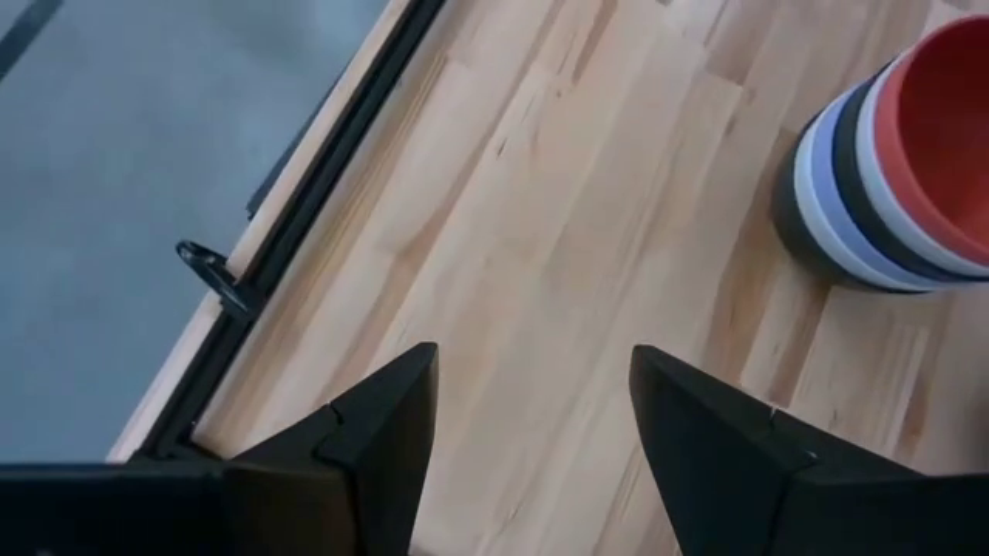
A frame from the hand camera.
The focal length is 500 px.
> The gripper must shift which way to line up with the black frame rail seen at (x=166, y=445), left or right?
left
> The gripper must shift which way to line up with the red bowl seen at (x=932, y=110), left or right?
right
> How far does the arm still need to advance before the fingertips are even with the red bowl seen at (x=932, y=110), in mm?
247 millimeters
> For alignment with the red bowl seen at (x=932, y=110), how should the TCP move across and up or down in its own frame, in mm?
right by 273 millimeters; up by 51 millimeters
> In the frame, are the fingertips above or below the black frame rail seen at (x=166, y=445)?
above
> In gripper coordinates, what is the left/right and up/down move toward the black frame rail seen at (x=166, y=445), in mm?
left by 251 millimeters; down by 178 millimeters
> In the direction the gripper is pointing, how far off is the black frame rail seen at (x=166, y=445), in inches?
7.8 inches
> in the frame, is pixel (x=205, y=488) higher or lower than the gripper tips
lower
